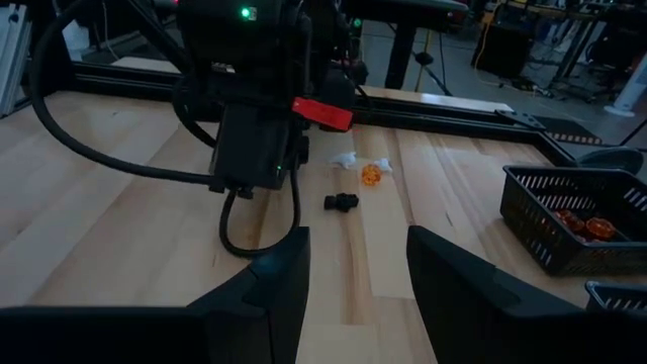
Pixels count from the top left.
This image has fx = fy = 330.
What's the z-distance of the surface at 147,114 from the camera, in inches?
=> 17 in
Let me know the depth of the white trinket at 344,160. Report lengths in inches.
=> 16 in
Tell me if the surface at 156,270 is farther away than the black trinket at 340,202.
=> nope
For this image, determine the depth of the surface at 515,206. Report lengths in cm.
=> 32 cm
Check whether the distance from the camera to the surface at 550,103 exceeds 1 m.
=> yep
